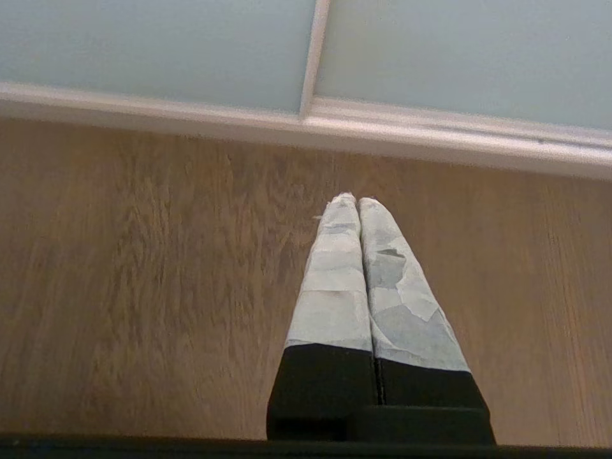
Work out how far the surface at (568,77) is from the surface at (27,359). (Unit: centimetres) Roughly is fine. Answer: 94
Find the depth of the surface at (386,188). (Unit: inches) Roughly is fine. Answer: 32
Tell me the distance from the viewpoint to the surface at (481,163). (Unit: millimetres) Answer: 831
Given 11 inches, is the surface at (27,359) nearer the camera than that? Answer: No
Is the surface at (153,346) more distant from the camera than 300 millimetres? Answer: Yes
